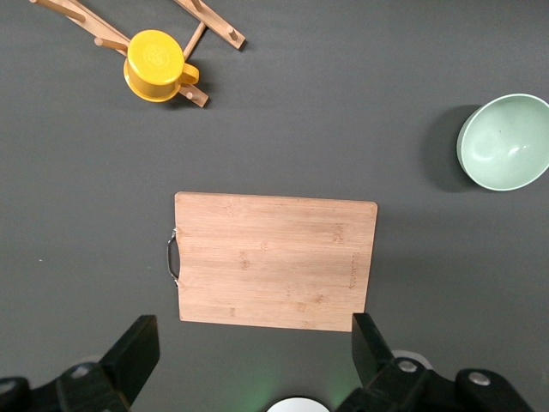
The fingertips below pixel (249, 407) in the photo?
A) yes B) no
B)

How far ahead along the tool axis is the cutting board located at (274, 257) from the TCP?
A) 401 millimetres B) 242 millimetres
A)

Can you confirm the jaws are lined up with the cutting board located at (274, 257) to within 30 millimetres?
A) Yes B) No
B)

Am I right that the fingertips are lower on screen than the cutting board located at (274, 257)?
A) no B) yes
B)

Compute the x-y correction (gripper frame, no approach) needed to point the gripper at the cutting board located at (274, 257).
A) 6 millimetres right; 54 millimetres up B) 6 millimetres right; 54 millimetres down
B)

